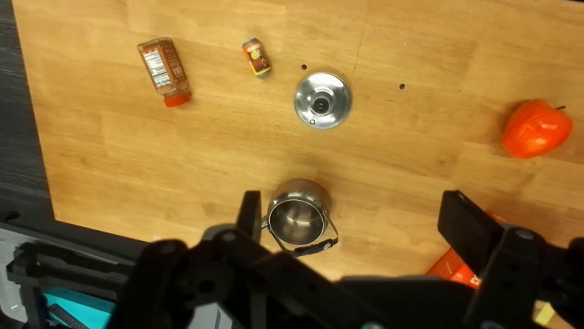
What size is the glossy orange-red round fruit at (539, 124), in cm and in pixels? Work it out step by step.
True span ≈ 8.1 cm
Edge pixels: (527, 158), (547, 103)
Apparent span = √((547 − 527)² + (158 − 103)²) = 59 px
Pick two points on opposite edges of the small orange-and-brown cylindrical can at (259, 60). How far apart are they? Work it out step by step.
True span ≈ 5.4 cm
Edge pixels: (249, 40), (265, 73)
Apparent span = √((265 − 249)² + (73 − 40)²) = 37 px
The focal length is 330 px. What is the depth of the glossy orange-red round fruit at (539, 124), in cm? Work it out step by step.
Distance from the camera = focal length × true span ÷ apparent span = 330 × 8.1 ÷ 59 = 45.3 cm
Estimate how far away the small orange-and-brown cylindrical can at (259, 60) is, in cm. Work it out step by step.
Distance from the camera = focal length × true span ÷ apparent span = 330 × 5.4 ÷ 37 = 48.2 cm
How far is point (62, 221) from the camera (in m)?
0.79
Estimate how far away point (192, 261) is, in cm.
10.8
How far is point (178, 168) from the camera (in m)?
0.67
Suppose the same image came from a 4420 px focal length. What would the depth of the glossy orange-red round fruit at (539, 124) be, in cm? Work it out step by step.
Distance from the camera = focal length × true span ÷ apparent span = 4420 × 8.1 ÷ 59 = 606.8 cm
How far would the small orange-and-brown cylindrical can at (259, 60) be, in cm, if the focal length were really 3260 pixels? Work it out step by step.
Distance from the camera = focal length × true span ÷ apparent span = 3260 × 5.4 ÷ 37 = 475.8 cm
